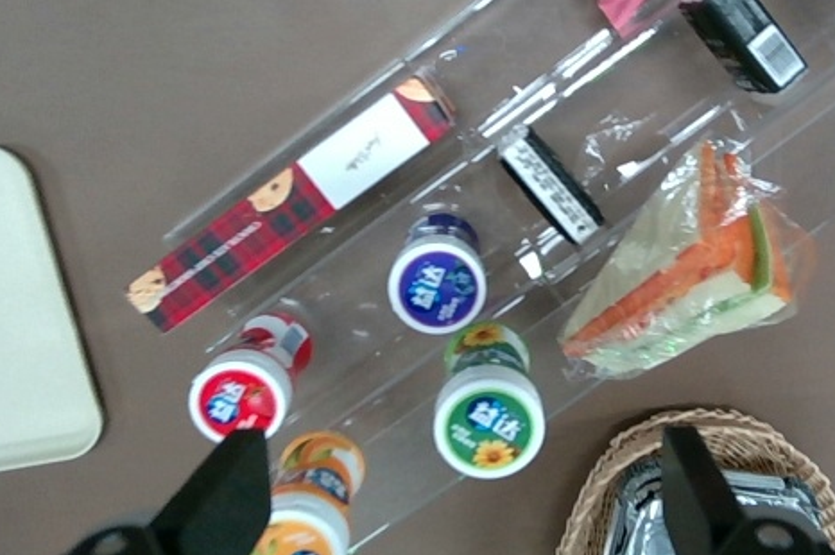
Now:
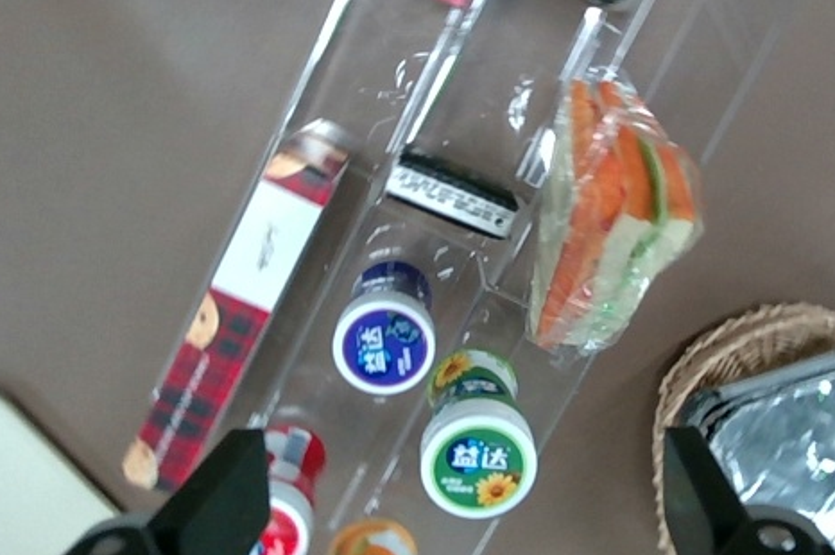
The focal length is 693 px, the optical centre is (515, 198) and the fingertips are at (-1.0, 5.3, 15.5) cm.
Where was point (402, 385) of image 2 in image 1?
[433, 329]
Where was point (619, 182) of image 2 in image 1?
[733, 243]
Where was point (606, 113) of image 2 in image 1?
[732, 181]
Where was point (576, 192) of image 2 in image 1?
[697, 234]
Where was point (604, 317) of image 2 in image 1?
[640, 351]
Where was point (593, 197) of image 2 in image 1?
[712, 245]
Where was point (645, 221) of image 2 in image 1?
[747, 284]
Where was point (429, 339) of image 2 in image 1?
[479, 300]
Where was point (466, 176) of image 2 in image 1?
[572, 176]
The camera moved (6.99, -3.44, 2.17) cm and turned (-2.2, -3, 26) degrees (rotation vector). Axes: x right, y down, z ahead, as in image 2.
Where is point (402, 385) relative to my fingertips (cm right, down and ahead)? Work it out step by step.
In image 1: (433, 329)
Lens distortion: small
Without the rotation = (433, 329) rotated by (2.2, 3, -26) degrees = (528, 317)
Parallax in x = 528 - 402 = 126 px
Pixels from centre = 528 - 515 = 13 px
Depth = (focal length · move right - pixels from centre · move ahead) / parallax = (693 · 6.99 - 13 · 2.17) / 126 = (4844.07 - 28.21) / 126 = 4815.86 / 126 = 38.2 cm
Right of the camera = (x - centre x) · depth / focal length = (402 - 515) · 38.2 / 693 = -6.2 cm
Down from the camera = (y - centre y) · depth / focal length = (385 - 198) · 38.2 / 693 = 10.3 cm
Offset = (right, down, depth) - fingertips = (-6.2, 10.3, 38.2) - (-1.0, 5.3, 15.5) = (-5.2, 5.0, 22.7) cm
Between the fingers? no
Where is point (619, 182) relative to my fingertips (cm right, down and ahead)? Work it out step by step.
In image 1: (733, 243)
Lens distortion: small
Without the rotation = (733, 243) rotated by (2.2, 3, -26) degrees = (764, 108)
Parallax in x = 764 - 619 = 145 px
Pixels from centre = 764 - 515 = 249 px
Depth = (focal length · move right - pixels from centre · move ahead) / parallax = (693 · 6.99 - 249 · 2.17) / 145 = (4844.07 - 540.33) / 145 = 4303.74 / 145 = 29.7 cm
Right of the camera = (x - centre x) · depth / focal length = (619 - 515) · 29.7 / 693 = 4.5 cm
Down from the camera = (y - centre y) · depth / focal length = (182 - 198) · 29.7 / 693 = -0.7 cm
Offset = (right, down, depth) - fingertips = (4.5, -0.7, 29.7) - (-1.0, 5.3, 15.5) = (5.5, -6.0, 14.2) cm
Between the fingers? no
